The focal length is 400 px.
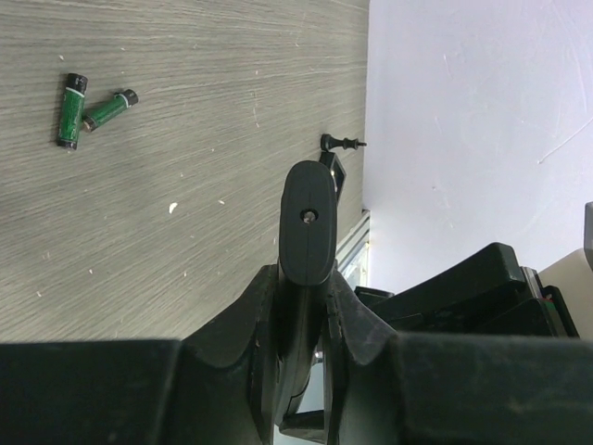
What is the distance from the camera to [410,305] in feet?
0.65

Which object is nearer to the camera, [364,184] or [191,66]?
[191,66]

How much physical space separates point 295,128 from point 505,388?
1.596 ft

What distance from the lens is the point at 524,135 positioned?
26.66 inches

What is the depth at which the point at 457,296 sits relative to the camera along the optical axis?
18.5cm

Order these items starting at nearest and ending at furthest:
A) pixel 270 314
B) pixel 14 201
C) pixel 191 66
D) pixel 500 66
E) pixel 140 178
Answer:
pixel 270 314 → pixel 14 201 → pixel 140 178 → pixel 191 66 → pixel 500 66

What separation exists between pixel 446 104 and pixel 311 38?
1.054ft

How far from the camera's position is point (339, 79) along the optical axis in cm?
60.6

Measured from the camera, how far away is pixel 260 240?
46.3cm

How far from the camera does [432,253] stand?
82.5 centimetres

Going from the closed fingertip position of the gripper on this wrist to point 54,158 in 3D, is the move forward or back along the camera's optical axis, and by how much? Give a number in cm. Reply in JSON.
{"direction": "forward", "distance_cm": 8.4}

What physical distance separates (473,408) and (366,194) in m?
0.82

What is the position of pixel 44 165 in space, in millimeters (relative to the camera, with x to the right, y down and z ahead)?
(-143, -32, 229)

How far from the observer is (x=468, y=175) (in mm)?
739

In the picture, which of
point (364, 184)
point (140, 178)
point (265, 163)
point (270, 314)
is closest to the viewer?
point (270, 314)

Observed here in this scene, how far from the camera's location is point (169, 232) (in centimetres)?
32.7

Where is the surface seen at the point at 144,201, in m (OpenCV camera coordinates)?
(-0.113, -0.015, 0.299)

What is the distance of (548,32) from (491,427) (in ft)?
2.50

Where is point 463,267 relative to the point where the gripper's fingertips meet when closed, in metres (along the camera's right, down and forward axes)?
(0.080, 0.003, 0.040)

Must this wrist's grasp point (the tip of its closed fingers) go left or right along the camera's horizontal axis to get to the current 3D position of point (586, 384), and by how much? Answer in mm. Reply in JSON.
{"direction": "right", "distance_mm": 23}

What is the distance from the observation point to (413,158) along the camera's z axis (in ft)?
2.51

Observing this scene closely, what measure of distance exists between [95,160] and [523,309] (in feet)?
0.84

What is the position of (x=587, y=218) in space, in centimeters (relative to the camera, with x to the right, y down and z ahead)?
(10.8, -0.2, 14.5)

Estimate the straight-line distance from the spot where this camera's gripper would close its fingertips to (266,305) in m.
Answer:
0.05

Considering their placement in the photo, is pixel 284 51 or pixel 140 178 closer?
pixel 140 178

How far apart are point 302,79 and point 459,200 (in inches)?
16.80

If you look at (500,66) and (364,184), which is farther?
(364,184)
